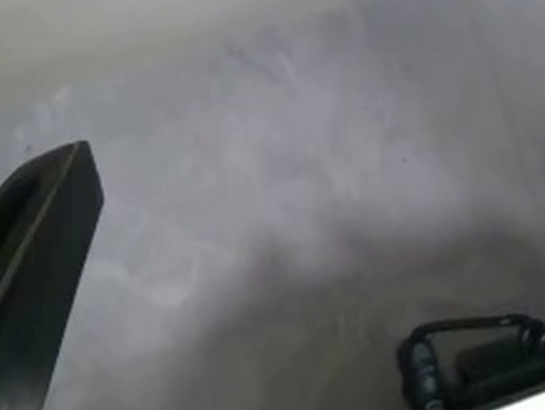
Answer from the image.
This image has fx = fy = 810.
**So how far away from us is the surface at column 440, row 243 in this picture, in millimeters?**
Estimated at 718 millimeters.

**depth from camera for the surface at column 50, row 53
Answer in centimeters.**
57.1 centimeters, roughly.

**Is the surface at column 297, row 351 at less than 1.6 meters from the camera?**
yes

